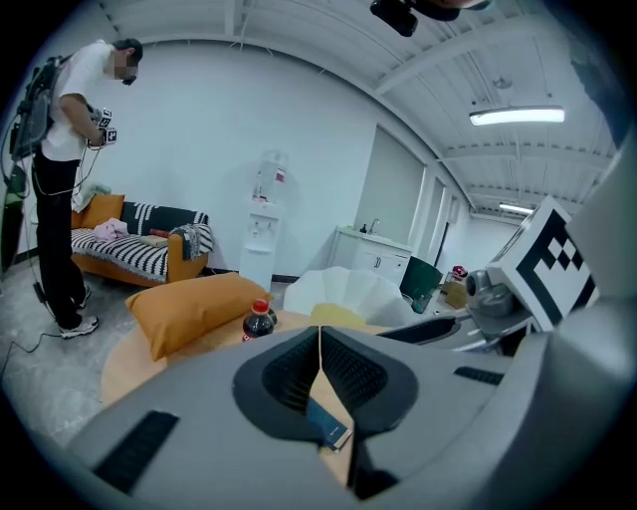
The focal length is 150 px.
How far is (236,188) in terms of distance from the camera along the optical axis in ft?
4.170

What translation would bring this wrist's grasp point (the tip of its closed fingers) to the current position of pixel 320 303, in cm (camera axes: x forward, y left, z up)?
(96.3, -1.1, -30.2)

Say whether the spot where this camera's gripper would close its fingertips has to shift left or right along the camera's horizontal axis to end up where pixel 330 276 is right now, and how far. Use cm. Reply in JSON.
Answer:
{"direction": "right", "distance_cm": 9.5}

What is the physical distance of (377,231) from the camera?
2.226 meters

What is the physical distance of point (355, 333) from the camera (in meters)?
0.091

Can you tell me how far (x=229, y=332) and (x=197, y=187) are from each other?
1.449 meters

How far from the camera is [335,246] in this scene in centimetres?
177.7

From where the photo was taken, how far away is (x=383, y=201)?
212.4cm

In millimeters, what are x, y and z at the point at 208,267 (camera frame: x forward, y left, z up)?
(1341, 1122, -129)

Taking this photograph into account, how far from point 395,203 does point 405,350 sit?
2.660 m

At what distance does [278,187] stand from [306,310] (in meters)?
1.003

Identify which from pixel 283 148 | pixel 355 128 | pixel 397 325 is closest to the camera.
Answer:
pixel 397 325

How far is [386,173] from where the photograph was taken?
201.3 centimetres

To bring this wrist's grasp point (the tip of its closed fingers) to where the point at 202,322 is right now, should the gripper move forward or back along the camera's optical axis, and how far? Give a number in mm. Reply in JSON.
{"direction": "forward", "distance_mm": 144}

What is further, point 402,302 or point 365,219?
point 365,219

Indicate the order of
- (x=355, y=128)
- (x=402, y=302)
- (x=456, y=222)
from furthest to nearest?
1. (x=456, y=222)
2. (x=355, y=128)
3. (x=402, y=302)

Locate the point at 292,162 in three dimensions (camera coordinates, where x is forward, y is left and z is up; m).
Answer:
(1.400, 0.270, 0.948)

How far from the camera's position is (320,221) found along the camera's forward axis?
170.8 centimetres

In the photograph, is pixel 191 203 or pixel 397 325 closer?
pixel 397 325

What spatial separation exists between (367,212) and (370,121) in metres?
1.290

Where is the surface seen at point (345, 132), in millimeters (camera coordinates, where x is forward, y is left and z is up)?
(1508, -330, 1467)

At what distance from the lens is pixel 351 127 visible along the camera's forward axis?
4.956ft

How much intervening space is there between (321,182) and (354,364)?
5.711 ft

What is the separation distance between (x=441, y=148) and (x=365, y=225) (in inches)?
92.06

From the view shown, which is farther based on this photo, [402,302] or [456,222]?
[456,222]

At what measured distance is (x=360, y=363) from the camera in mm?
64

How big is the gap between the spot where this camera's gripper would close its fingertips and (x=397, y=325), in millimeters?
911
